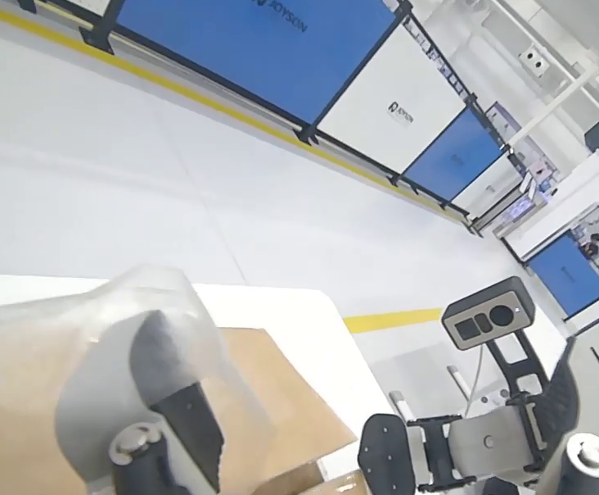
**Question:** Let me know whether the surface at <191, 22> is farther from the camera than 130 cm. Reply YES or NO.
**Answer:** YES.

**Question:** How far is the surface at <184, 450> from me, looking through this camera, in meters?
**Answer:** The camera is 0.083 m from the surface at <184, 450>.

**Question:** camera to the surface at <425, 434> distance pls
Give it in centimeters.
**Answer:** Roughly 25.0 cm from the viewpoint.

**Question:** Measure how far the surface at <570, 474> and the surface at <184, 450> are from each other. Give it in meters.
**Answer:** That's roughly 0.081 m.

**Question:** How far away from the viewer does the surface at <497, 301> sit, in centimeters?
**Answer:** Roughly 27.1 cm from the viewpoint.

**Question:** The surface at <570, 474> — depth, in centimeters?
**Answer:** Roughly 6.2 cm from the viewpoint.

